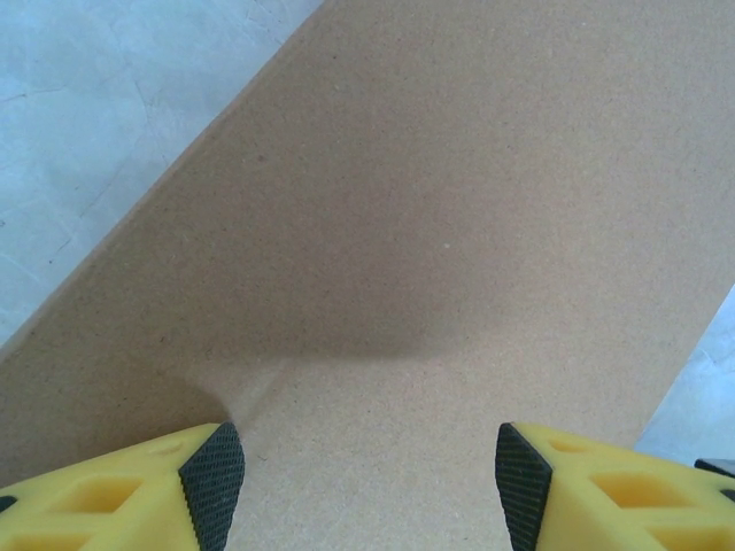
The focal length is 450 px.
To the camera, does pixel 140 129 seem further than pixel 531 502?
Yes

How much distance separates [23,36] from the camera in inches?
4.20

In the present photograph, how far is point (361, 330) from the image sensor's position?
0.440 feet

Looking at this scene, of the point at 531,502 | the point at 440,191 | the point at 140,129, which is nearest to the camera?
the point at 531,502

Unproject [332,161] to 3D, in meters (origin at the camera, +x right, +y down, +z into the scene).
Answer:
(-0.008, -0.034, 0.133)

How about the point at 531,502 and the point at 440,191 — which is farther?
the point at 440,191

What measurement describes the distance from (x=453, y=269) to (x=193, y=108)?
9.0cm

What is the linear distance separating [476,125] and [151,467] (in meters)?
0.131

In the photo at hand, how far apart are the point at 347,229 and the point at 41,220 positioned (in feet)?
0.262

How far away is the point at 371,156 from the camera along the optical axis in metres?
0.136

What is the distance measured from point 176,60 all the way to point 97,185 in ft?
0.131

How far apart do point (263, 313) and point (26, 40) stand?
8.7cm

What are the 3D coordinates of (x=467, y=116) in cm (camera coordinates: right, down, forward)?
(3.5, -5.2, 14.6)

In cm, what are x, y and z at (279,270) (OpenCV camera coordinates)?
(-2.3, -0.2, 12.7)

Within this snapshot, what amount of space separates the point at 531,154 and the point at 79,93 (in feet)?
0.449

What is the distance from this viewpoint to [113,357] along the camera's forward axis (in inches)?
4.51

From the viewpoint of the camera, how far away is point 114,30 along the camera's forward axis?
114mm

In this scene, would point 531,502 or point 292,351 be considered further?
point 292,351

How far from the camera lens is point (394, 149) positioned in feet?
0.452

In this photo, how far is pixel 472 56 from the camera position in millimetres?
147

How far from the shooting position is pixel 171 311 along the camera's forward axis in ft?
0.393

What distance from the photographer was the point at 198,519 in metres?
0.080

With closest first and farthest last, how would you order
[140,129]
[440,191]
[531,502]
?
[531,502] < [140,129] < [440,191]
